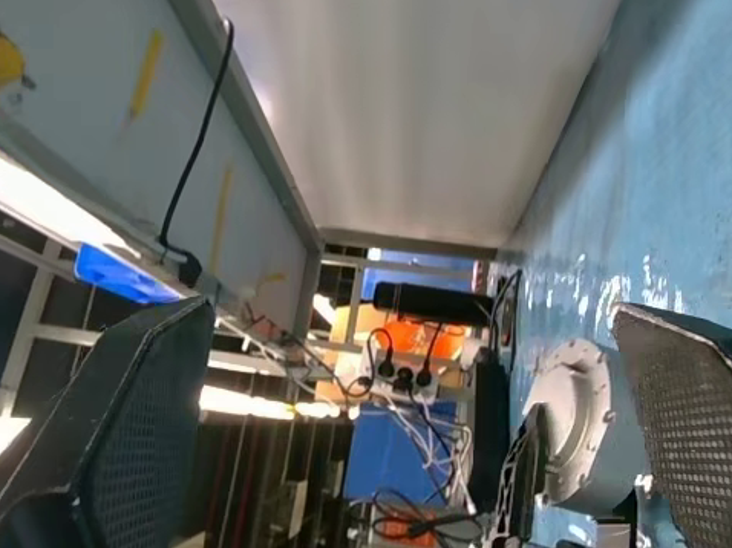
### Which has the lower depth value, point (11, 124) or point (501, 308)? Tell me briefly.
That would be point (11, 124).

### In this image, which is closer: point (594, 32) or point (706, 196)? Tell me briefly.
Point (706, 196) is in front.

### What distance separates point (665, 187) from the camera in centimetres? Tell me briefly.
Maybe 36.0 centimeters.

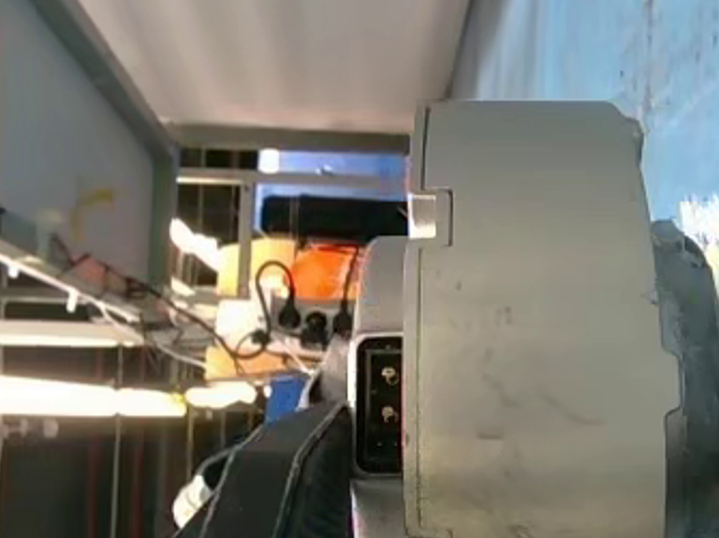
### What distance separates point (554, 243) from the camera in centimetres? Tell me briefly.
Maybe 9.3 centimeters.

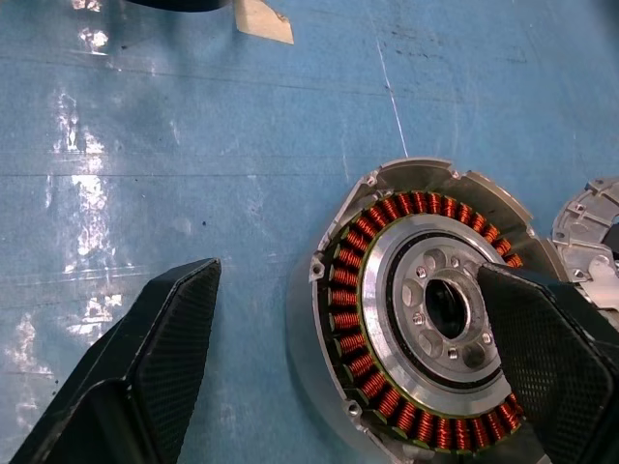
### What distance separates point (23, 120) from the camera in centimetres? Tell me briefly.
Maybe 11.5 centimeters.

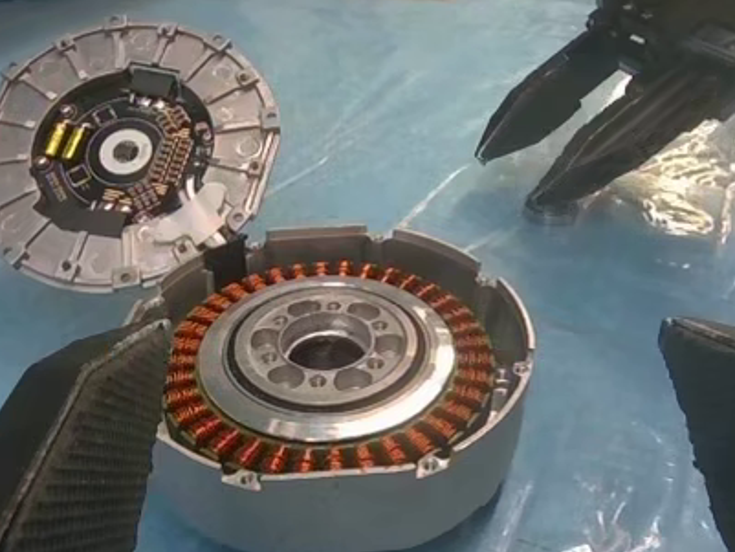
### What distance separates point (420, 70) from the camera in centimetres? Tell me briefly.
Maybe 42.7 centimeters.

